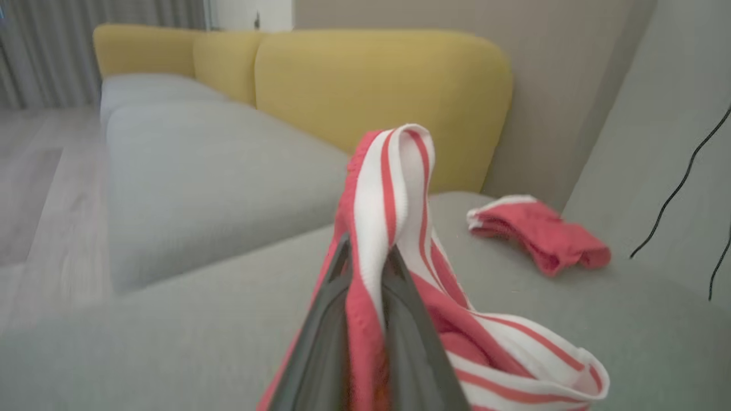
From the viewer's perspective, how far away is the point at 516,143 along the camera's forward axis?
79.3 cm

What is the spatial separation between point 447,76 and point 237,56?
128.9cm

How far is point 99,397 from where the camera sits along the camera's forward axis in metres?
0.17

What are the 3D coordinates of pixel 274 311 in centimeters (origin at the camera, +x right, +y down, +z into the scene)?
(-8.2, 8.5, 25.1)

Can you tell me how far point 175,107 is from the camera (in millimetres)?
1012

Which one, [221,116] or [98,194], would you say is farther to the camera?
[98,194]

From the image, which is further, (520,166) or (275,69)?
(275,69)

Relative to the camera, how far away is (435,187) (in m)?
0.71

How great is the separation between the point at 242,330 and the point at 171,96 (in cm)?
144.0

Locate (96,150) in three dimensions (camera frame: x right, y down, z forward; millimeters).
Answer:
(-1532, -384, 1520)

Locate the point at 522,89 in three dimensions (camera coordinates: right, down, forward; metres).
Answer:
(0.427, -0.352, 0.748)

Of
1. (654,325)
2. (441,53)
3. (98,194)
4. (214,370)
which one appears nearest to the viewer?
(214,370)

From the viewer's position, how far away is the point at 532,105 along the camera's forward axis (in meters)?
0.74

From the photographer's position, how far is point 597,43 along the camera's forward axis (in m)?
0.60

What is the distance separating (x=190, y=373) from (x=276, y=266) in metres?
0.13

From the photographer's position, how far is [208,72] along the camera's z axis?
185.1 centimetres

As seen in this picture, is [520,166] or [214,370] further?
[520,166]

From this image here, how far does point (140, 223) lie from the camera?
42.0 centimetres

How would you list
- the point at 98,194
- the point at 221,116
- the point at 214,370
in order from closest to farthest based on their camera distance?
the point at 214,370 → the point at 221,116 → the point at 98,194

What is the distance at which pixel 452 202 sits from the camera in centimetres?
53.4

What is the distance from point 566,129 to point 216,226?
832mm

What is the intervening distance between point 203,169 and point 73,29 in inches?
122.40

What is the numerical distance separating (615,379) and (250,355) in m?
0.31
